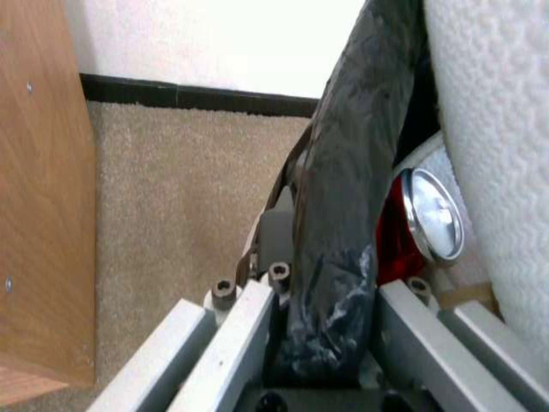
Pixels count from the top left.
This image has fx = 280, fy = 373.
(1) Range to point [185, 107]?
1: 250.7 cm
2: 500.9 cm
3: 125.5 cm
4: 62.8 cm
Solution: 4
(2) Of the two, point [70, 221] and point [297, 111], which one is farther back?
1: point [70, 221]
2: point [297, 111]
Solution: 2
(3) Need the closer of point [23, 42] and point [301, 339] to the camera.
1: point [301, 339]
2: point [23, 42]
Solution: 1
